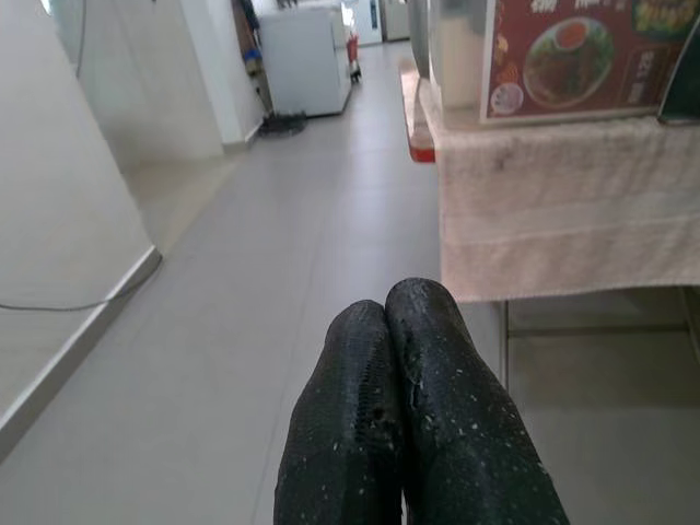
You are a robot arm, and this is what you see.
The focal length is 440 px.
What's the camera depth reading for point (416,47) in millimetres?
870 mm

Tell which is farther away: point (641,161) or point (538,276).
point (538,276)

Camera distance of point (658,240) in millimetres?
556 mm

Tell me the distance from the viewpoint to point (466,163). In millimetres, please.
537 mm

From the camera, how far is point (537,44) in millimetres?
491 mm

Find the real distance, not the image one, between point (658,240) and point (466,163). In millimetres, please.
263 mm

